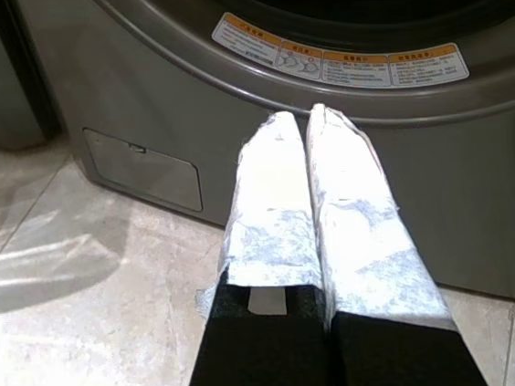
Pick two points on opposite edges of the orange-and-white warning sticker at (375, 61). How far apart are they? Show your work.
Real span ≈ 23.9 cm
Edge pixels: (213, 39), (468, 74)
Apparent span = √((468 - 213)² + (74 - 39)²) = 257 px
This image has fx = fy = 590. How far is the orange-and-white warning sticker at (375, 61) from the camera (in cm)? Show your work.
Distance from the camera = focal length × real span / apparent span = 590 × 23.9 / 257 = 54.9 cm
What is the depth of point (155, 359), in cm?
71.2
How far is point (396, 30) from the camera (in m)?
0.511
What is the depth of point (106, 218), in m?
0.833
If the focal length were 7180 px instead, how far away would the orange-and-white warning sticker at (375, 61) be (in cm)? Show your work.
Distance from the camera = focal length × real span / apparent span = 7180 × 23.9 / 257 = 667.7 cm
